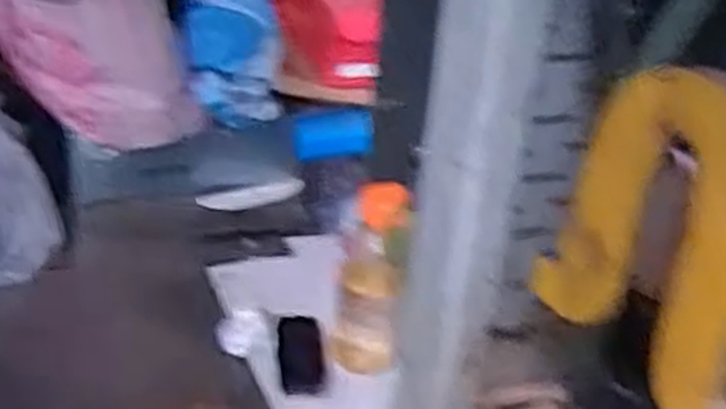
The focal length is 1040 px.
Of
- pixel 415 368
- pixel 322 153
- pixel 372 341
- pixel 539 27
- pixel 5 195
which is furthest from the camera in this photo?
pixel 322 153

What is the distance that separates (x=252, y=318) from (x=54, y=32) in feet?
1.273

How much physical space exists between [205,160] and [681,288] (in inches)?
34.15

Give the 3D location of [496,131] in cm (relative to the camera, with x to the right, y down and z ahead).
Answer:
(8.7, -4.7, 67.1)

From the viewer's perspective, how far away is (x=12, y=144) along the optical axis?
1.227m

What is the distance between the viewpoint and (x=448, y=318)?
30.13 inches

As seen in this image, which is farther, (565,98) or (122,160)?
(122,160)

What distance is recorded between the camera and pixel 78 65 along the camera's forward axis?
1156 millimetres

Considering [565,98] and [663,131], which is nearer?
[663,131]

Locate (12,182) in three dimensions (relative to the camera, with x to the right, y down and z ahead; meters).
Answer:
(-0.412, -0.025, 1.205)

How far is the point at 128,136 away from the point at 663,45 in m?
0.800

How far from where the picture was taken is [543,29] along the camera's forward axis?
0.691 meters

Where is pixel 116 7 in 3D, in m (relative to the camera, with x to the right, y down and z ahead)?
(-0.285, -0.228, 1.185)

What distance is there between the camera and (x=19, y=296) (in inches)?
45.88

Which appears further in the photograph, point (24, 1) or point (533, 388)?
point (24, 1)

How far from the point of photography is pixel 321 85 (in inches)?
53.52

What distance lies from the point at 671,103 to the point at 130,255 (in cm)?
88.0

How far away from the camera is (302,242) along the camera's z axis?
4.099 ft

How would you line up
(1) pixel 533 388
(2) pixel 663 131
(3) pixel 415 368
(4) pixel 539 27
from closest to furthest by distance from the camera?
(2) pixel 663 131, (4) pixel 539 27, (3) pixel 415 368, (1) pixel 533 388

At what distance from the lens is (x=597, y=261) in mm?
567

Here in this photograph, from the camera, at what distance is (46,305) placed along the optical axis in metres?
1.164

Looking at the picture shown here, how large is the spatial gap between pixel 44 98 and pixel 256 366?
45.3cm

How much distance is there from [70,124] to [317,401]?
1.608 ft
